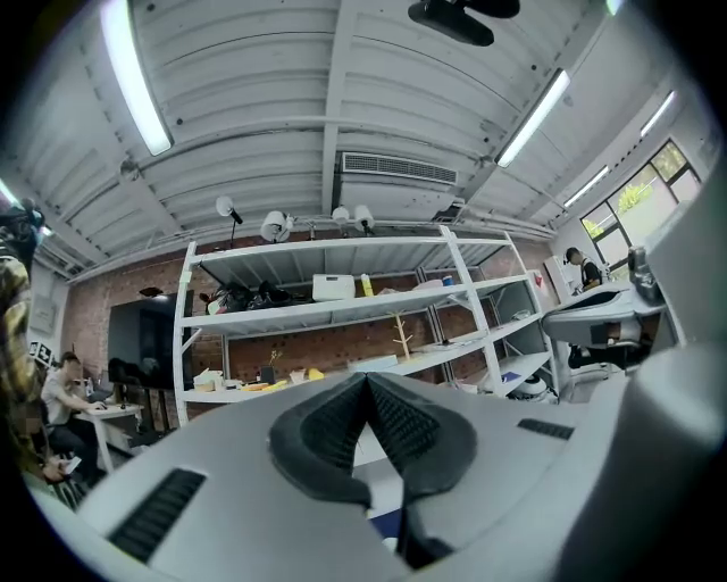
- brick wall position in the image: x=308, y=356
